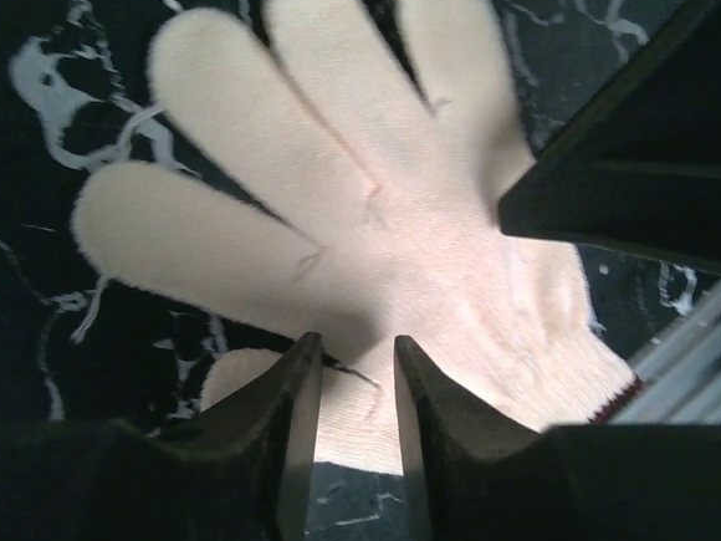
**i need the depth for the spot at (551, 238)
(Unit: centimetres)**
About 14.5 centimetres from the camera.

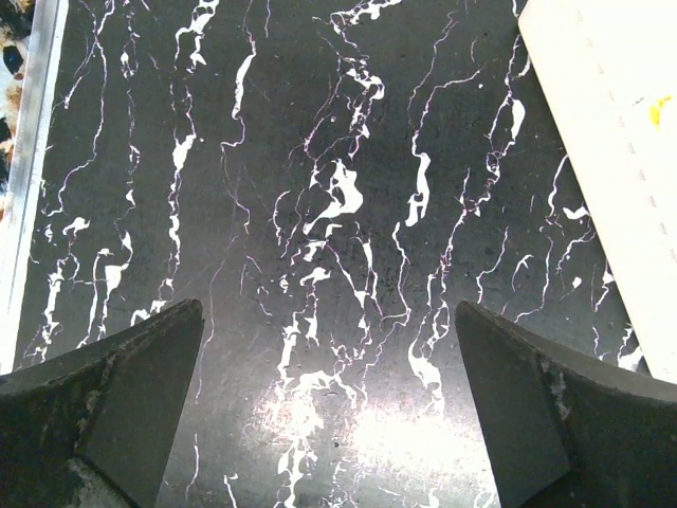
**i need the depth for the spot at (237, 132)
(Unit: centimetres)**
About 30.6 centimetres from the camera.

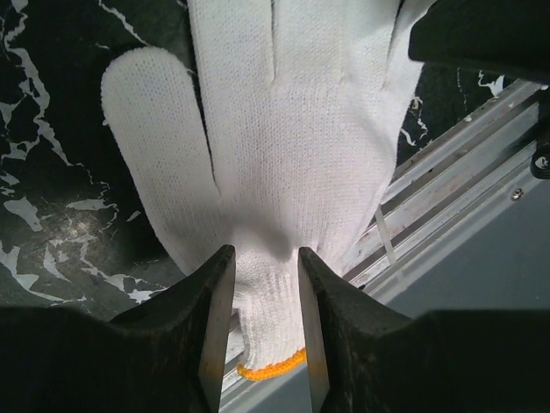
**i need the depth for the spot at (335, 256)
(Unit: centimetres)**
About 16.5 centimetres from the camera.

